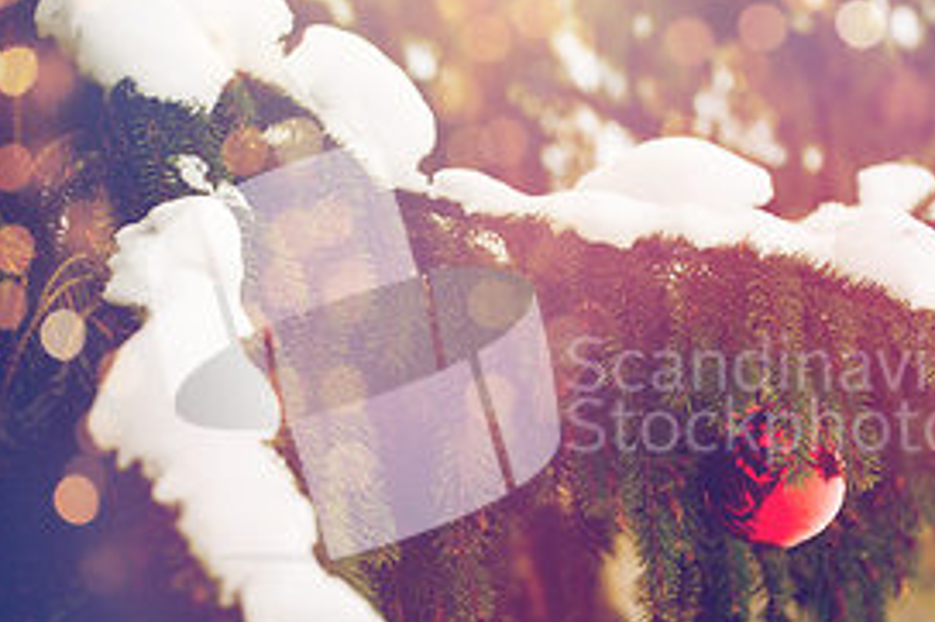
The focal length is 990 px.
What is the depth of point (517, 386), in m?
0.47
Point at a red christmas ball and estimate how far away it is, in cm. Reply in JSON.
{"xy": [771, 486], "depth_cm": 46.8}
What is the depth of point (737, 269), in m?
0.46
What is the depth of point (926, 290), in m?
0.44
